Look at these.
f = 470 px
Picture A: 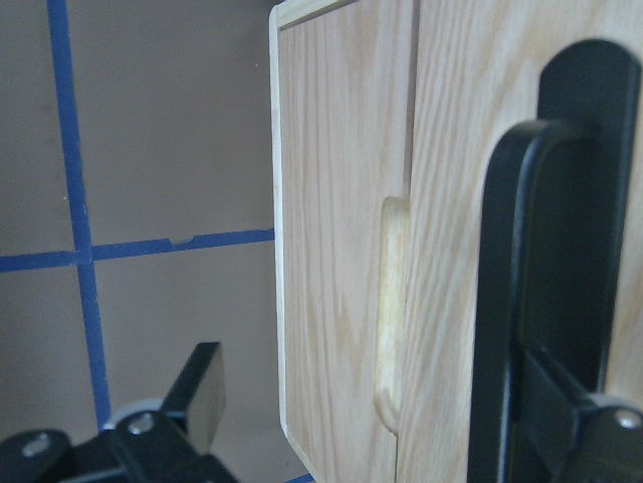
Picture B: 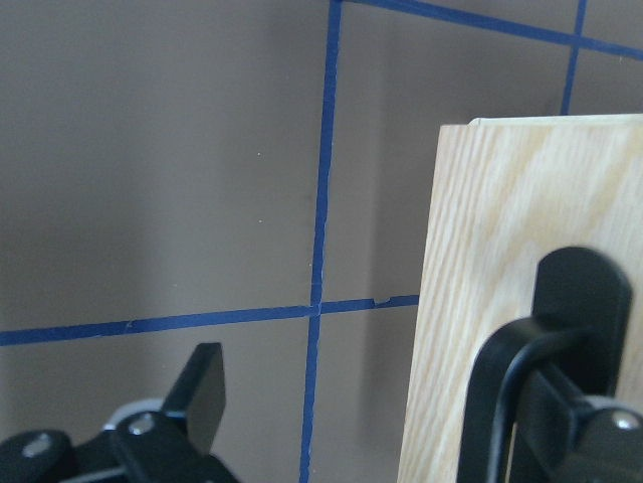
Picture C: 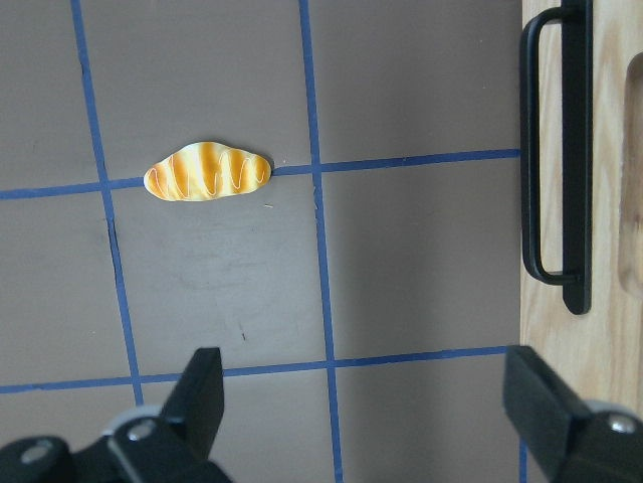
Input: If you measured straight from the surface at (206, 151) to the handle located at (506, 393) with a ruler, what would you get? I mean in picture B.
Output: 25.3 cm
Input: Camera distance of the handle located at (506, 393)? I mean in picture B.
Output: 13.4 cm
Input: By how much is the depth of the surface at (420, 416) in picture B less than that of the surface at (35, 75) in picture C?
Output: 25.1 cm
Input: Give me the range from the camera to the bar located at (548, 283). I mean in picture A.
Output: 14.3 cm
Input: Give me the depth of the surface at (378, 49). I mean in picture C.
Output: 50.9 cm
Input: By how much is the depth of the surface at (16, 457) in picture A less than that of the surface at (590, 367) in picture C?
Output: 29.3 cm
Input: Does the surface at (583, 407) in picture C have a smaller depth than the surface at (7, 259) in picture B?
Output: yes
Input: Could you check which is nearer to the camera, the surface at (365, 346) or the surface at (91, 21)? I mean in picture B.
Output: the surface at (91, 21)
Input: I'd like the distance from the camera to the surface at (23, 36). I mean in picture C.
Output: 49.7 cm
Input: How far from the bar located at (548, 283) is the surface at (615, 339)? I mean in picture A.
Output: 2.6 cm
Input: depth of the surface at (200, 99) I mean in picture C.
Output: 51.4 cm
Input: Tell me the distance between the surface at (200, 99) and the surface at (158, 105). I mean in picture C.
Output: 4.7 cm
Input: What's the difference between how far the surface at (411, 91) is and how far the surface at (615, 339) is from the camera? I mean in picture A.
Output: 5.8 cm
